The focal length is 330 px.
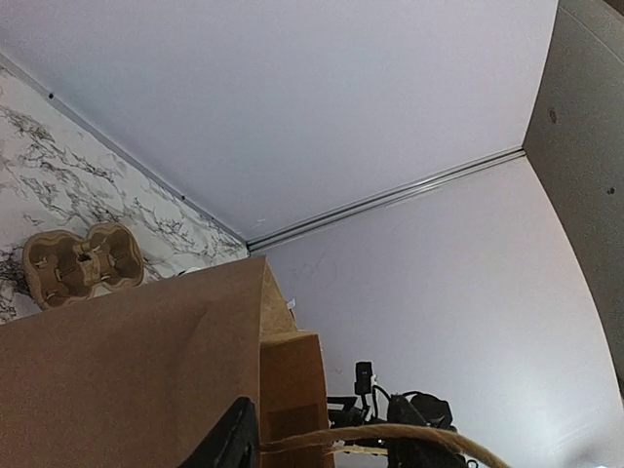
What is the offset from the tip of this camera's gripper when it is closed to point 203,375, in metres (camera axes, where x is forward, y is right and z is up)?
(0.015, -0.043, 0.004)

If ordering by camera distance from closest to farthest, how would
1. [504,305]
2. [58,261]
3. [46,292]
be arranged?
1. [46,292]
2. [58,261]
3. [504,305]

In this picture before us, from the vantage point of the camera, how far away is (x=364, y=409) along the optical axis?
480 mm

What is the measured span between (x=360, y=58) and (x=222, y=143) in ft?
1.075

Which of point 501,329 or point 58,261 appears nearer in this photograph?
point 58,261

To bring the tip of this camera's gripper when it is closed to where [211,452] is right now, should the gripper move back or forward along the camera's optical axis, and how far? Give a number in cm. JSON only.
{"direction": "back", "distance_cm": 3.1}

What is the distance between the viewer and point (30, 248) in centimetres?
28.4

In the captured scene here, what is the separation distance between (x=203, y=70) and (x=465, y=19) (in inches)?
19.26

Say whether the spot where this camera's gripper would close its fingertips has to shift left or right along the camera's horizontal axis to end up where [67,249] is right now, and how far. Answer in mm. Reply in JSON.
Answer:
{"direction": "left", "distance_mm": 333}

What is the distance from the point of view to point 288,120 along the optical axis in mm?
646

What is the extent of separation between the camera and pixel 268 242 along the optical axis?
3.462 feet

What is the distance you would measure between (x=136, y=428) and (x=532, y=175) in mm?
1114

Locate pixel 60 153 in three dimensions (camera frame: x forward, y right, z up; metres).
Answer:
(0.402, -0.410, 0.138)

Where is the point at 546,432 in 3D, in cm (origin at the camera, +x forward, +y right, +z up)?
(61.2, 59.4, -49.8)

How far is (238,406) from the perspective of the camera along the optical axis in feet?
0.277

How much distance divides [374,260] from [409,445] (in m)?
0.889

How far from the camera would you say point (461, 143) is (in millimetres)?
839

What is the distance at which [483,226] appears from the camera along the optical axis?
876 mm

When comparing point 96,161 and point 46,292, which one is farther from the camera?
point 96,161

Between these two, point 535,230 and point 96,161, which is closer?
point 96,161

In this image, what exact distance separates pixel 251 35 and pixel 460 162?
72.7 cm

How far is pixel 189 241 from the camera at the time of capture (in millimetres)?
713

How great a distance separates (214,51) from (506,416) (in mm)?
1027

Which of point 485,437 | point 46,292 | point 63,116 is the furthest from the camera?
point 485,437

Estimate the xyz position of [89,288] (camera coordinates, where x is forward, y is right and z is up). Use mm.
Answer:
(362, -304, -63)

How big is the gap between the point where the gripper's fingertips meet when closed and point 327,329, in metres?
0.845

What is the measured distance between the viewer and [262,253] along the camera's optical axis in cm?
106.8
